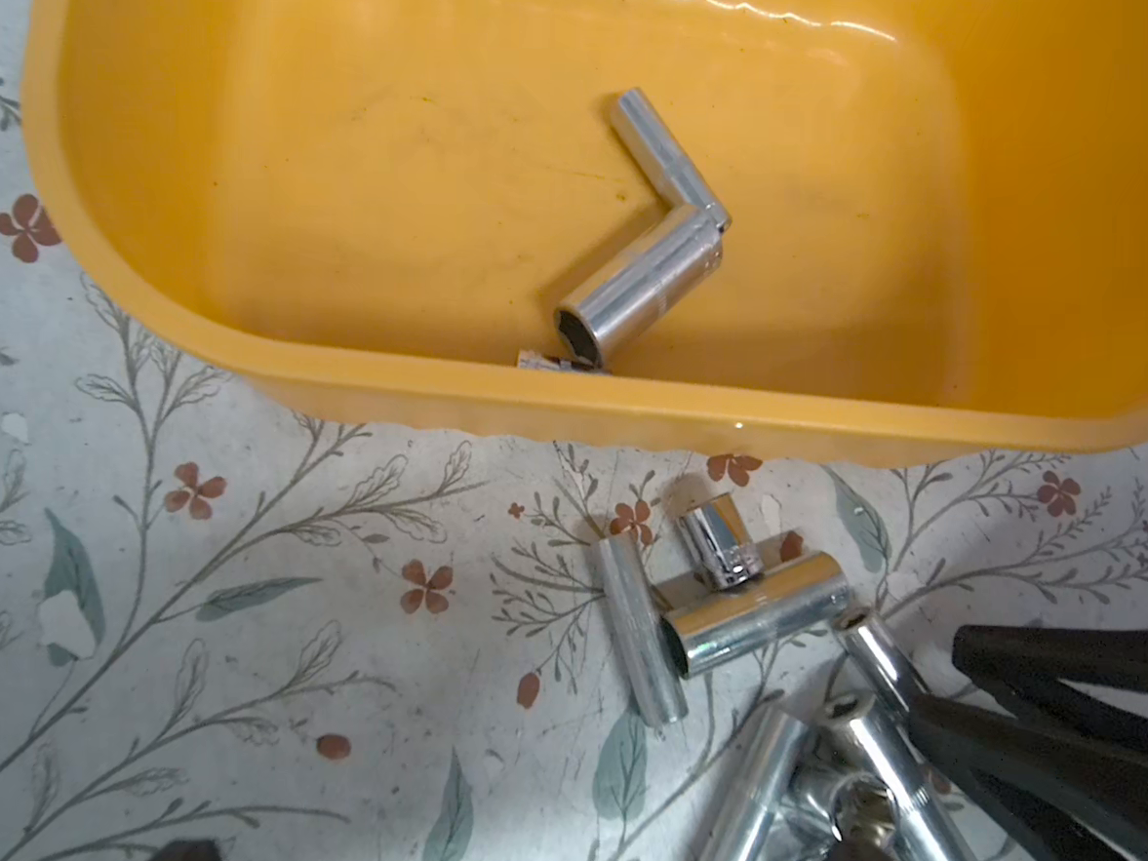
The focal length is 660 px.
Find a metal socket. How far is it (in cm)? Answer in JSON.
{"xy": [799, 596], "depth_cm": 17.0}
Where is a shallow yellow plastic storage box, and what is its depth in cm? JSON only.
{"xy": [337, 174], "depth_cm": 18.2}
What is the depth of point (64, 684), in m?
0.155
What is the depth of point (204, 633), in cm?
16.1
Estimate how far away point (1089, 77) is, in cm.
17.6
